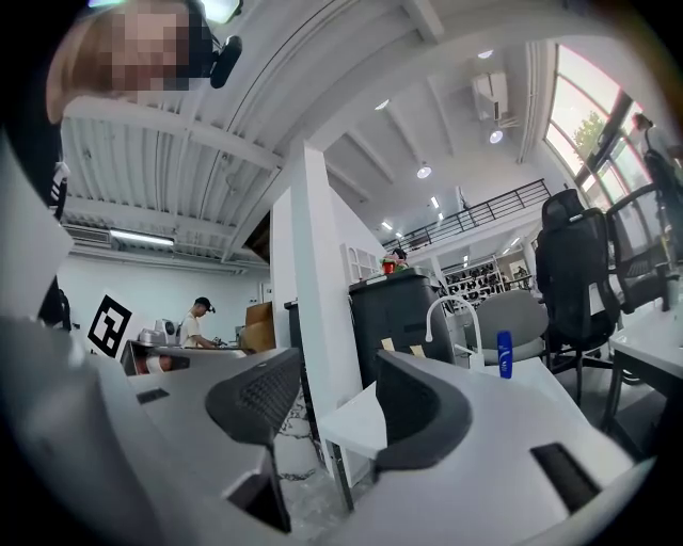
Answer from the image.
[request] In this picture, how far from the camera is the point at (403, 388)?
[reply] 0.06 metres
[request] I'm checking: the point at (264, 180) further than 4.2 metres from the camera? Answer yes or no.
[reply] no
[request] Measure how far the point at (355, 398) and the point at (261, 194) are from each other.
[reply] 2.24 metres
